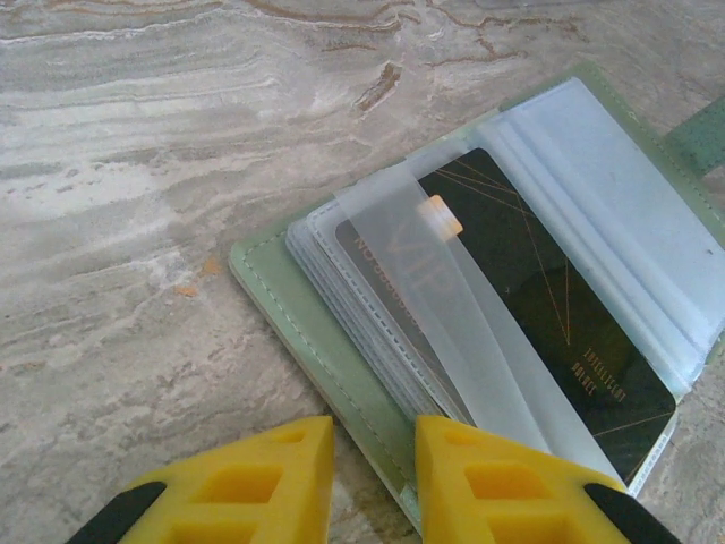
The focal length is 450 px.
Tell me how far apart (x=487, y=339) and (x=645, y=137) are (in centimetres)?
12.9

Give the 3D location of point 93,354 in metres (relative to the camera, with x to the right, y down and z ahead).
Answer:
(-0.055, 0.016, 0.088)

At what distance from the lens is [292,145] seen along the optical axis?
12.0 centimetres

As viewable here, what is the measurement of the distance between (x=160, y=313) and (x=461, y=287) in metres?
0.067

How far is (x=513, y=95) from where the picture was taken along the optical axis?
0.157 meters

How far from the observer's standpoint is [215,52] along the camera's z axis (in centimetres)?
12.2

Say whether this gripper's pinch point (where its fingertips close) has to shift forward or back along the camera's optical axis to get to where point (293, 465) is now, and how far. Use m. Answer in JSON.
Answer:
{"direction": "back", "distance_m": 0.024}

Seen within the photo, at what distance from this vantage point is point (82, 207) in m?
0.097

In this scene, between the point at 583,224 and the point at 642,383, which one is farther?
the point at 583,224

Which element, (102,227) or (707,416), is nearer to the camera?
(102,227)

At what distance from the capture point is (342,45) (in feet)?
0.454

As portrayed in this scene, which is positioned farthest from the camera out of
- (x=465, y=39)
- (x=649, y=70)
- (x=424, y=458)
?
(x=649, y=70)

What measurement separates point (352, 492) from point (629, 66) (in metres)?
0.201

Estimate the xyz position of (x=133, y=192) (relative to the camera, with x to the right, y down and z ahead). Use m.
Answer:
(-0.054, -0.019, 0.102)

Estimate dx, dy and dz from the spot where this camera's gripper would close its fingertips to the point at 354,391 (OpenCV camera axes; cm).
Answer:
(-0.4, -0.8, 0.7)

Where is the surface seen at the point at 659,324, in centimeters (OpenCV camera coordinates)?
(8.7, 1.5, 13.1)

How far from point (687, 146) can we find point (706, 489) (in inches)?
5.05

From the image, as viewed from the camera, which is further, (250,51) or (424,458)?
(250,51)

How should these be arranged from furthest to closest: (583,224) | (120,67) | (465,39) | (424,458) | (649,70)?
(649,70)
(465,39)
(583,224)
(120,67)
(424,458)

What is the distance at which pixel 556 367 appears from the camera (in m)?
0.104

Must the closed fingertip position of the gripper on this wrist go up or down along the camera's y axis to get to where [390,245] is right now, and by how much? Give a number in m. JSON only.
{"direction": "up", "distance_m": 0.041}

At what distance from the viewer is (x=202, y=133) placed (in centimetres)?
11.2

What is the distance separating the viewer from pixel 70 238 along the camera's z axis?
9.4 centimetres

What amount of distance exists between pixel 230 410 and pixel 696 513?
0.128m

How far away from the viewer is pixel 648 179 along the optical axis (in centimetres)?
15.8

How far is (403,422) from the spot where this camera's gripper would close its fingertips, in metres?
0.009
